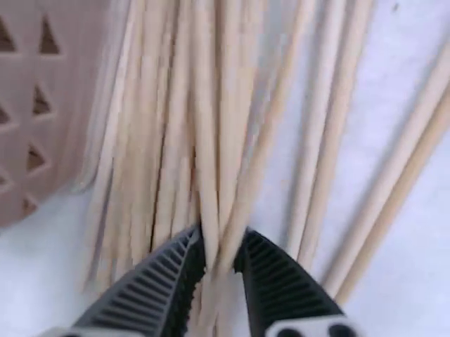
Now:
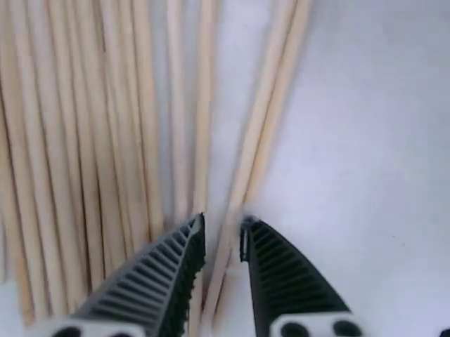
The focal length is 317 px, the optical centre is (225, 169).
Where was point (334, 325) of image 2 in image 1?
on the gripper
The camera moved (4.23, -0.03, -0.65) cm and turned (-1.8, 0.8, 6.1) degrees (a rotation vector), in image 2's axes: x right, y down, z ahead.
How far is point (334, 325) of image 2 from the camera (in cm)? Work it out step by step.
Same point in image 1: it moves with the camera, so can't triangulate
Depth by eye ~ 7.5 cm
